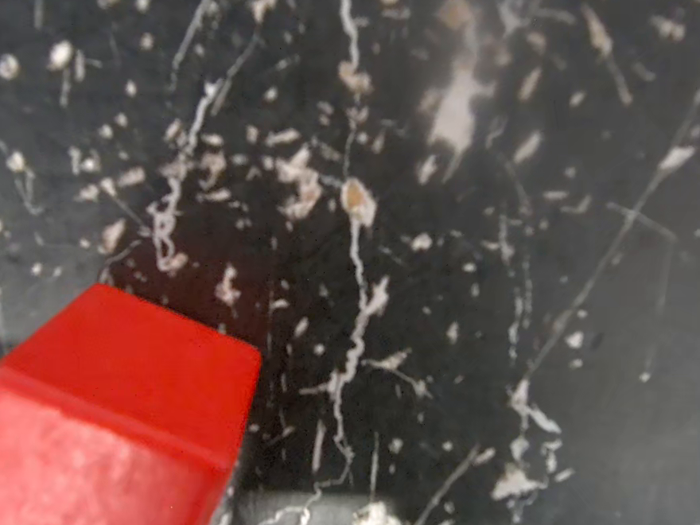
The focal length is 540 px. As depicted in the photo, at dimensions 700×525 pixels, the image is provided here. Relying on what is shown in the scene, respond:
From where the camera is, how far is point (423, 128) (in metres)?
0.078

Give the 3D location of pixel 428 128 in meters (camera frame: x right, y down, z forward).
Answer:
(0.011, -0.018, 0.078)

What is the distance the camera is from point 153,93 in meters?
0.076

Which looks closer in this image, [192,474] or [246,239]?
[192,474]

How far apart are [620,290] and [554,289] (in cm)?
1.0

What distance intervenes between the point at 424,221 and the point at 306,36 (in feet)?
0.098

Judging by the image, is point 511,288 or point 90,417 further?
point 511,288

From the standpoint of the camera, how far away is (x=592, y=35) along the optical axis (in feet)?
0.249

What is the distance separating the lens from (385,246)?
8.3 cm

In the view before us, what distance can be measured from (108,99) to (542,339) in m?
0.075

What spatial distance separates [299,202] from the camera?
0.265 feet

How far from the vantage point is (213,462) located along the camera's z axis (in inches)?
2.34

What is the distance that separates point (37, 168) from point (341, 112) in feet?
0.152

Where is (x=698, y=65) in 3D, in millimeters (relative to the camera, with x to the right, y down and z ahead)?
(48, -25, 77)

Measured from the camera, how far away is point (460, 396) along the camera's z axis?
0.090 m

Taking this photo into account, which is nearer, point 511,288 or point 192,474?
point 192,474

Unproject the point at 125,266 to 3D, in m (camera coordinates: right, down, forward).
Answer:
(-0.036, 0.001, 0.083)

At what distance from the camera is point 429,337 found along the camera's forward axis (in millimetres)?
87

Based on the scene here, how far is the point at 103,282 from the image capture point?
8.4 cm
